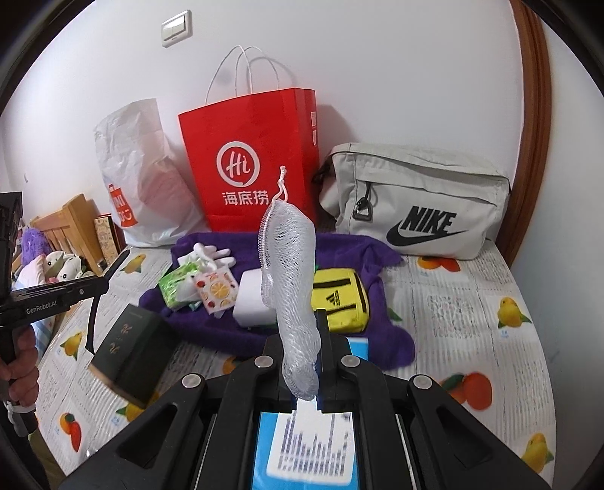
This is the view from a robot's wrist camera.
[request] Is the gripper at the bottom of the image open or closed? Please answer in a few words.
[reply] The gripper is closed.
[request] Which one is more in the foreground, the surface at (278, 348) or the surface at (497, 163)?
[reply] surface at (278, 348)
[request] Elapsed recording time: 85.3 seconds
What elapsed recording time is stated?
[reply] The stated elapsed recording time is 85.3 seconds.
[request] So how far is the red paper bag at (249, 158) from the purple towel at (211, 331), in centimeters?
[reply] 27.4
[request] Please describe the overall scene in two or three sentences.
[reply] A table with a fruit-patterned covering stands against a pale wall, holding several bags, a dark box and a purple cloth with small items on it. A black gripper extends from the bottom of the view, with a white mesh item at its tip. At the left edge, a hand holds another black device.
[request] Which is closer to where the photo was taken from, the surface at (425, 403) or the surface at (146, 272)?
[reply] surface at (425, 403)
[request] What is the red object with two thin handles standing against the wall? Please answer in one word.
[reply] Bag
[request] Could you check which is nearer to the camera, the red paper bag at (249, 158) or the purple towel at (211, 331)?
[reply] purple towel
